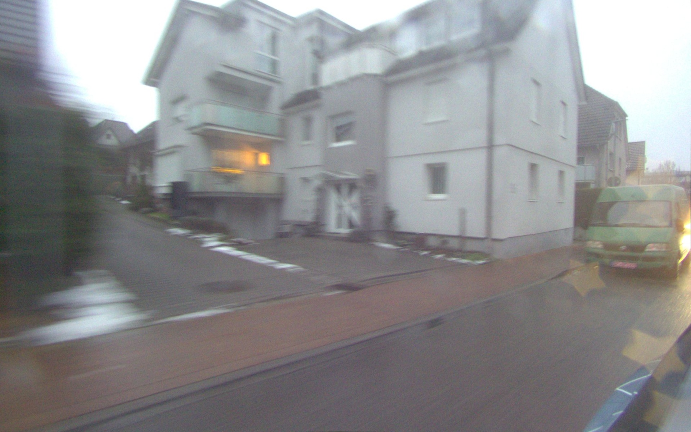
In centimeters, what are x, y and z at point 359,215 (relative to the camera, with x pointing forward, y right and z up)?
(1358, 72, -13)

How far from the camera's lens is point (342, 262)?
351 inches

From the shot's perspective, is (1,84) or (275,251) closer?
(1,84)

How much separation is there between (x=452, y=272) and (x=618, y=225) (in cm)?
500

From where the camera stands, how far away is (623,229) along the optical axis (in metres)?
9.30

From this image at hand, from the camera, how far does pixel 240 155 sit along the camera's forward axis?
18.3 metres

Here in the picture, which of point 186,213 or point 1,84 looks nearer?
point 1,84

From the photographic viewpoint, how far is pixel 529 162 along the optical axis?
11758mm

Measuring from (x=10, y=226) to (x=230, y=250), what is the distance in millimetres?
6488

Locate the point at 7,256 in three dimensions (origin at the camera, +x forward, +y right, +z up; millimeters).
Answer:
(3836, -3577, -465)

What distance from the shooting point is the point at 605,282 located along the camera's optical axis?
7972 millimetres

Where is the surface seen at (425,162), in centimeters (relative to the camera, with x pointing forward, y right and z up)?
(1273, 302, 171)

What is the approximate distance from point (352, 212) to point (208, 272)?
25.8ft

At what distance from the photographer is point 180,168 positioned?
59.5 feet

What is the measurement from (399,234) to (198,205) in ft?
33.5

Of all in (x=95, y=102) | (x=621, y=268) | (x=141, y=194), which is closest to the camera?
(x=95, y=102)

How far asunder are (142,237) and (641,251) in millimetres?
14263

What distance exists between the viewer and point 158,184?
20.6 meters

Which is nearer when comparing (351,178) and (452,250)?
(452,250)

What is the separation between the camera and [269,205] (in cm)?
1854

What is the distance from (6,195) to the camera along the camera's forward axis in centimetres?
377

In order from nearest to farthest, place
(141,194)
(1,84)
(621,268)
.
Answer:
1. (1,84)
2. (621,268)
3. (141,194)

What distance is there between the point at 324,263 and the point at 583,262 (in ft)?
24.3
